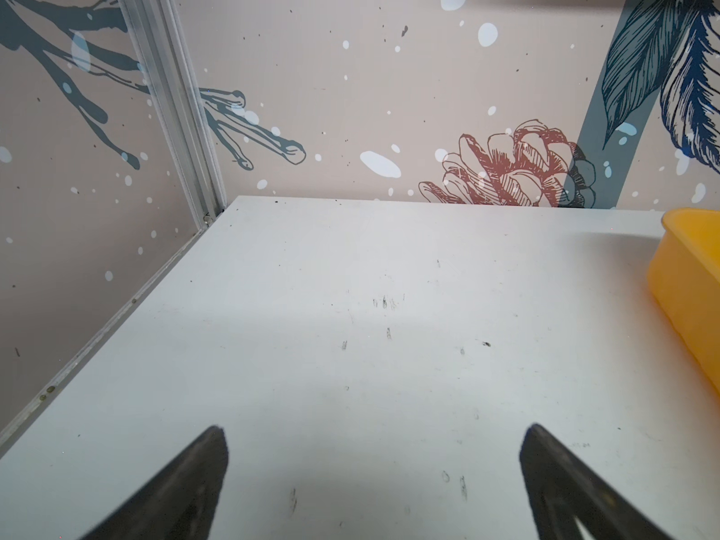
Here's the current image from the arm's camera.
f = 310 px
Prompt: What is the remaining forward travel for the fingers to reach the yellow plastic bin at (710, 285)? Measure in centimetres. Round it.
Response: 13

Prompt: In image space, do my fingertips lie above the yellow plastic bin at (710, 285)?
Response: no

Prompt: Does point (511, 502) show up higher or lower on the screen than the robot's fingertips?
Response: lower

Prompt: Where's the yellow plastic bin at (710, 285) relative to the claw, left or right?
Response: right

